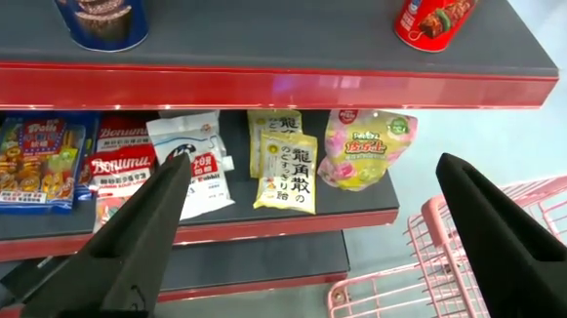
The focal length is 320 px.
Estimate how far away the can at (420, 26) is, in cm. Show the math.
Real size ≈ 7.0 cm
Edges: (394, 26), (461, 26)
Size in pixels = 461 − 394 = 67 px
Distance from the camera = focal length × real size ÷ size in pixels = 320 × 7.0 ÷ 67 = 33.4 cm
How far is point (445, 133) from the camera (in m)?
1.544
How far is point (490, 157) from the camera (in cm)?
151.4
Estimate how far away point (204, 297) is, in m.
1.033
